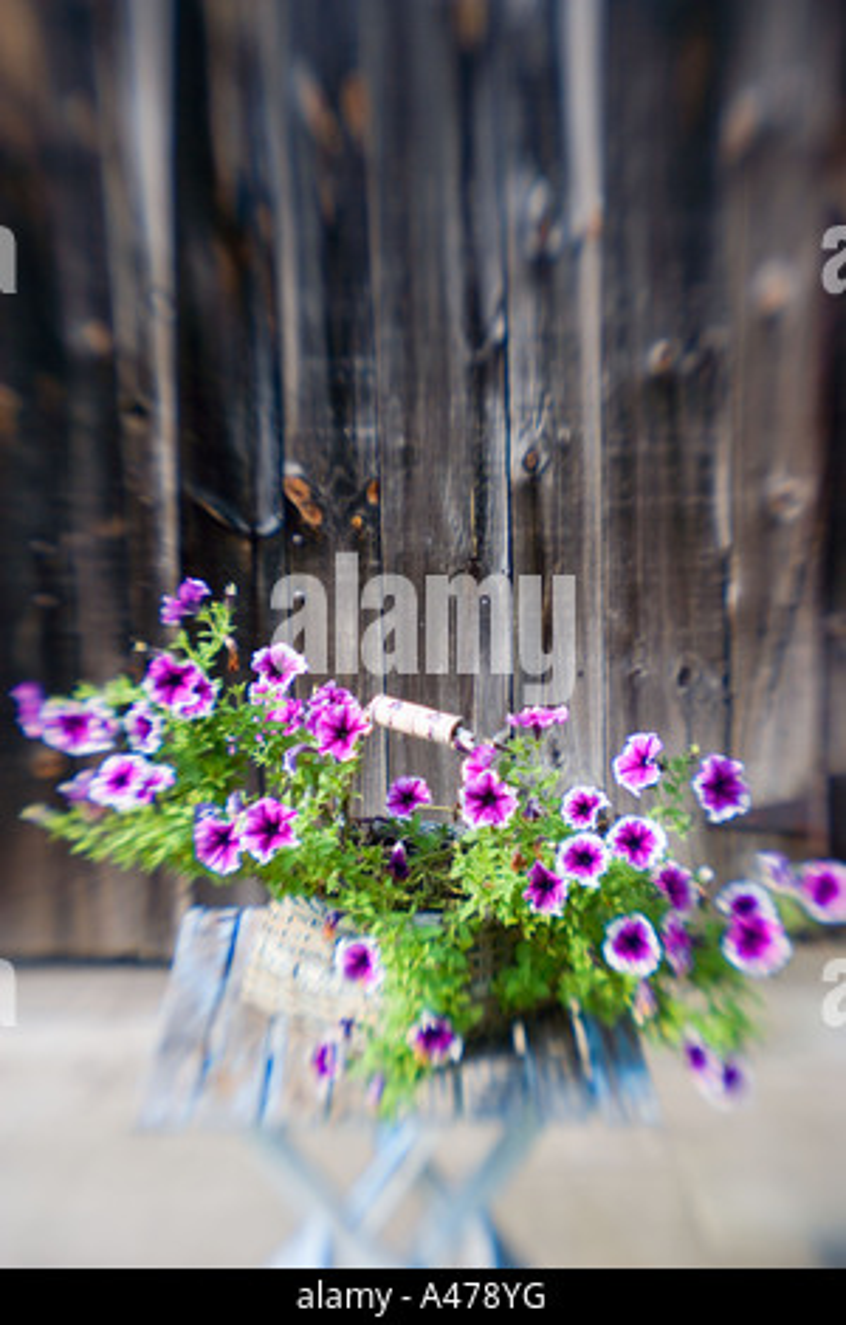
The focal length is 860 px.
Q: How far away does the wicker basket at (320,928) sit from the point where this was shot? Use centimetres. A rough figure will do. Don't use digits.
A: Sixty-nine centimetres
Q: Would you mind estimating how wide the wicker basket at (320,928) is? Use centimetres. A rough figure will do. Don't use digits.
A: Twenty-seven centimetres
Q: Give me the longest visible dimension of the basket handle at (421,723). Use centimetres. A rough figure will do. Don't use digits.
A: Ten centimetres
Q: What is the distance between the basket handle at (421,723) and the wicker basket at (320,928), measured point to point? Use centimetres. A rough figure will do. Don't use digits.
A: Twenty centimetres
Q: What's the real length of the white and purple flower at (128,782), longest dimension? Use centimetres. A rough figure will do. Don't use digits.
A: Seven centimetres
Q: How far into the scene is the white and purple flower at (128,782), counting from the camera? Use centimetres. A rough figure will do. Don't use digits.
A: Seventy centimetres
Q: What's the depth of the basket handle at (421,723) in this frame? Use centimetres. A rough figure will do. Don't use digits.
A: Seventy-seven centimetres
